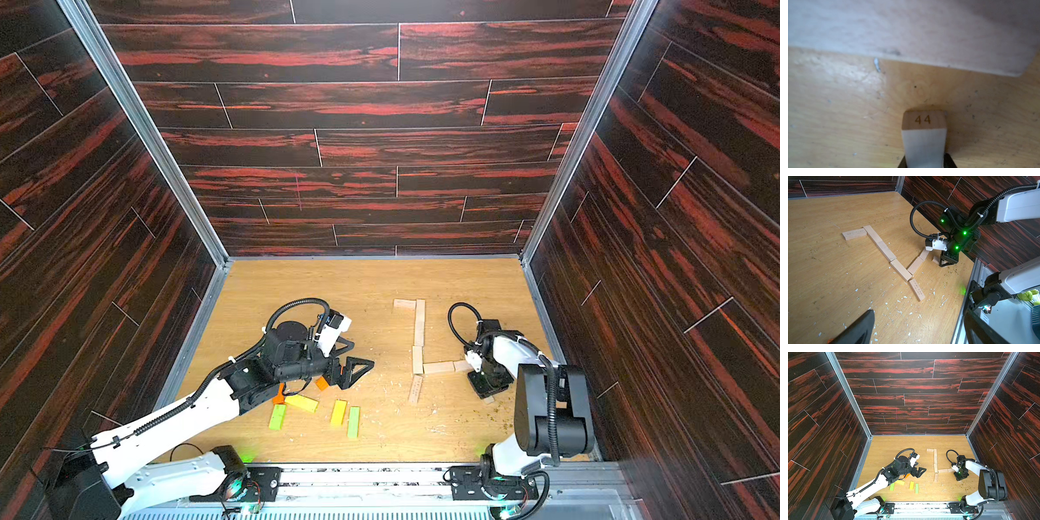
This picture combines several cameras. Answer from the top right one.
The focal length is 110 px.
The pale block near (924, 146) is located 3.8 cm from the end effector's fingertips.
To face the pale plank near (924, 119) head-on, the arm should shift in its camera frame up.
